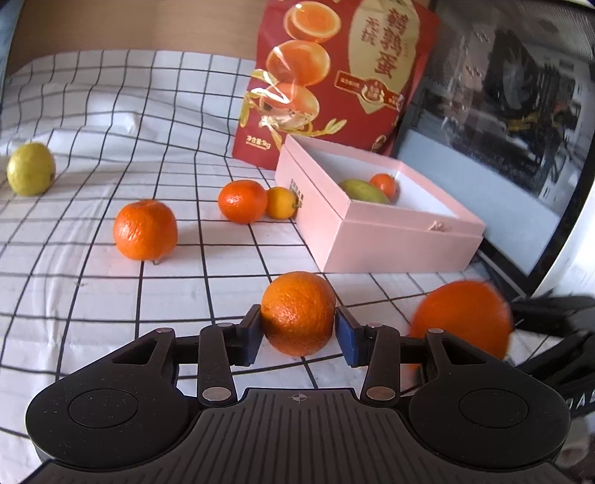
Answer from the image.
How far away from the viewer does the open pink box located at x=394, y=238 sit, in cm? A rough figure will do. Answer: 22 centimetres
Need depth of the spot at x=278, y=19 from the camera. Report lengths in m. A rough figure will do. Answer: 0.29 metres
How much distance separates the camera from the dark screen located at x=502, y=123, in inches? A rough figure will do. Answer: 12 inches
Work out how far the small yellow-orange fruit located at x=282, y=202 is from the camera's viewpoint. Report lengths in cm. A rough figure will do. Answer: 27 centimetres
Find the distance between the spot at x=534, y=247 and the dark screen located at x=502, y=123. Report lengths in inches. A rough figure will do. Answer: 8 inches
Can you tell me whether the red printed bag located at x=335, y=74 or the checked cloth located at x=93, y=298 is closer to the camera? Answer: the checked cloth
